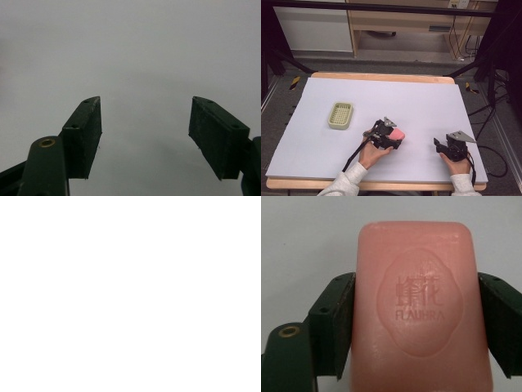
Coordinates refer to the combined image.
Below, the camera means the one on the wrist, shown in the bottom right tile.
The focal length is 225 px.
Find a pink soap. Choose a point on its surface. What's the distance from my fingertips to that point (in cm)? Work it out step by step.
Where the fingertips would meet: pixel (410, 291), depth ≈ 11.4 cm
Pink soap: pixel (420, 312), depth ≈ 7.6 cm
Ahead = object depth - fingertip depth = 7.6 - 11.4 = -3.8 cm
Right of the fingertips ≈ 0.0 cm
Down from the fingertips ≈ 0.5 cm
Distance = sqrt(ahead^2 + right^2 + down^2) = sqrt((-3.8)^2 + 0.0^2 + 0.5^2) = 3.8 cm
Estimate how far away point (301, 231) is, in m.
0.155
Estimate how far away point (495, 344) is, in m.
0.079
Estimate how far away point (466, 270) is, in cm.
8.4
